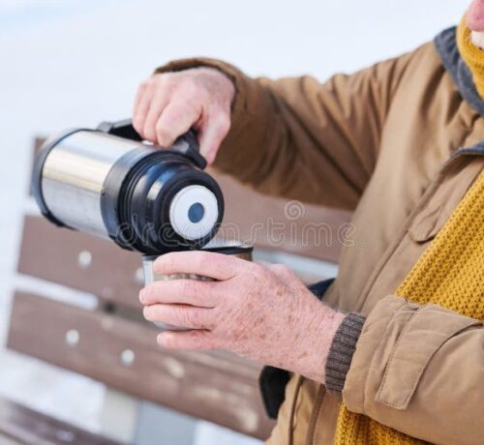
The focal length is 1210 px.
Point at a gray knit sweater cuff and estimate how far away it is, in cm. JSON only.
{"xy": [343, 351], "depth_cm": 107.0}
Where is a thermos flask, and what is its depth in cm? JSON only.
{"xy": [133, 193], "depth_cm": 108.9}
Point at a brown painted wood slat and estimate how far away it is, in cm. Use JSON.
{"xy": [147, 368], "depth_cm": 155.0}
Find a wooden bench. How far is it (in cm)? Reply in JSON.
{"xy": [121, 325], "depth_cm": 158.3}
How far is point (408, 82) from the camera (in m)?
1.29
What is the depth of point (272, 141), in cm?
135.7
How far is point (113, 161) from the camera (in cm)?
113.5
